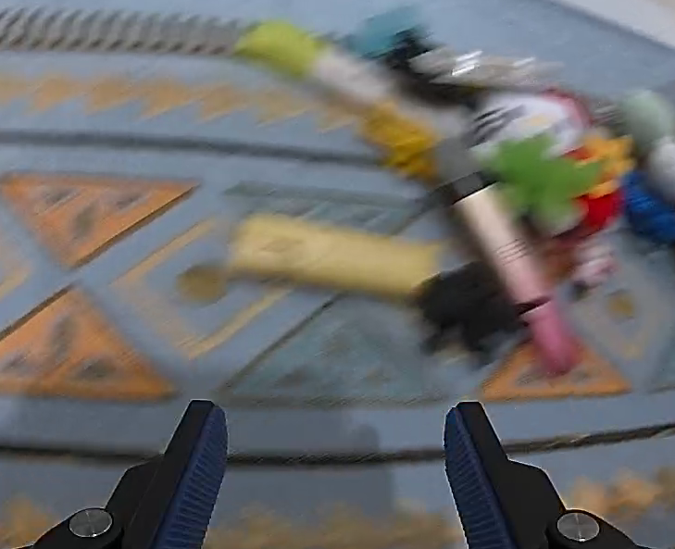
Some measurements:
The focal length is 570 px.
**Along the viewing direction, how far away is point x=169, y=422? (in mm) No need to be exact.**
181

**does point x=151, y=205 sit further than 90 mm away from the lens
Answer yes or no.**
Yes.

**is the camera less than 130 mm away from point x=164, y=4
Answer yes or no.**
No.

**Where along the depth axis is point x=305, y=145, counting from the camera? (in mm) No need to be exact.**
249

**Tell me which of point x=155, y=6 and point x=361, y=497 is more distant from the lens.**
point x=155, y=6

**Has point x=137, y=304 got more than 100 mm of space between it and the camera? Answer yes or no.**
Yes.

